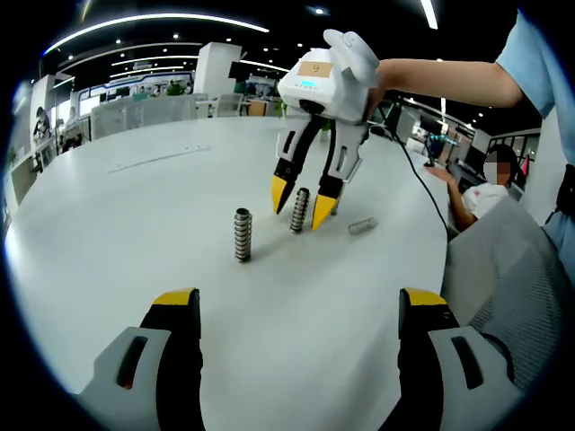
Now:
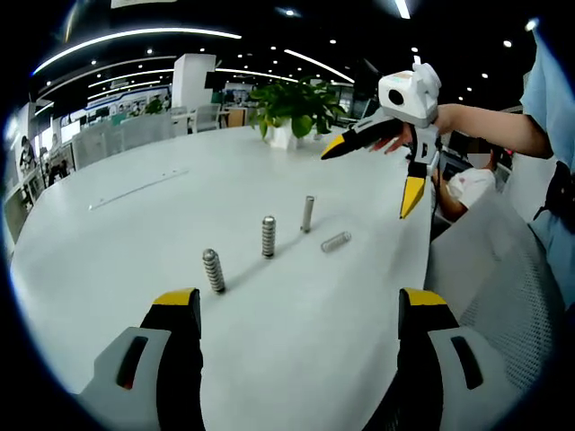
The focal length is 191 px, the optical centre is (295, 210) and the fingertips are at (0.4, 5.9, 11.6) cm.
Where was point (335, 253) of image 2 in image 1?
[361, 237]
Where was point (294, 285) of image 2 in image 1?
[321, 261]
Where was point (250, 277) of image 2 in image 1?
[275, 250]
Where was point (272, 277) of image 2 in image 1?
[298, 253]
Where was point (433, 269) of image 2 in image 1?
[450, 266]
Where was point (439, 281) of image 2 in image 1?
[455, 277]
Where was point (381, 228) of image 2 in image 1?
[405, 219]
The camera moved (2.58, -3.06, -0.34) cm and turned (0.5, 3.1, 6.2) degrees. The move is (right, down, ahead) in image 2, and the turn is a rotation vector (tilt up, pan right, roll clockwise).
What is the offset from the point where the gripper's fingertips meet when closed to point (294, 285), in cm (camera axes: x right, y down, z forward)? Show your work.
Match in image 1: (321, 261)
Lens distortion: too large to triangulate
Depth by eye ≈ 20.8 cm
Right of the camera ≈ -0.1 cm
Down from the camera ≈ 8.7 cm
From the fingertips = (right, down, depth) − fingertips = (-0.1, 8.7, 20.8) − (0.4, 5.9, 11.6) = (-0.5, 2.8, 9.2) cm
Would the fingertips close on that exact spot? no
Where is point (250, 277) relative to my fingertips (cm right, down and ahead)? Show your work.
Match in image 1: (275, 250)
Lens distortion: too large to triangulate
Depth by eye ≈ 20.8 cm
Right of the camera ≈ -5.2 cm
Down from the camera ≈ 7.9 cm
From the fingertips = (right, down, depth) − fingertips = (-5.2, 7.9, 20.8) − (0.4, 5.9, 11.6) = (-5.6, 2.0, 9.2) cm
Would the fingertips close on that exact spot? no
